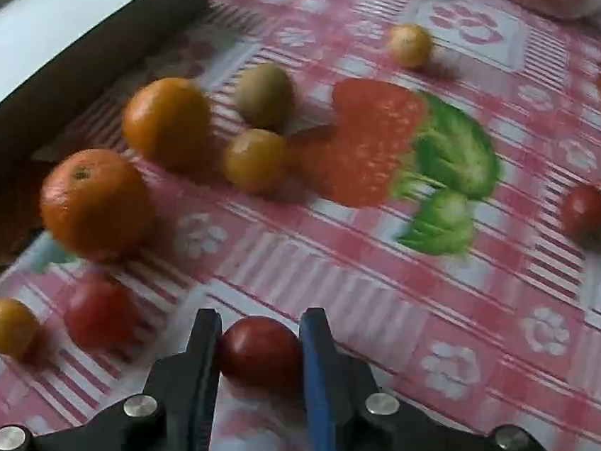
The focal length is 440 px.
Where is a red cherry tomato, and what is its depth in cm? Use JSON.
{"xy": [259, 354], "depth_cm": 11.2}
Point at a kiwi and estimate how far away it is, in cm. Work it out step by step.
Pixel: (262, 98)
Edges: (234, 91), (294, 100)
Span in pixels = √((294 − 234)² + (100 − 91)²) = 61 px
Actual span ≈ 2.4 cm
Distance from the camera = focal length × actual span / span in pixels = 440 × 2.4 / 61 = 17.3 cm
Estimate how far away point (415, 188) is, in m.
0.162
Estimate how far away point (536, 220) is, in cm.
14.9
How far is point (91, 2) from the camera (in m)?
0.260
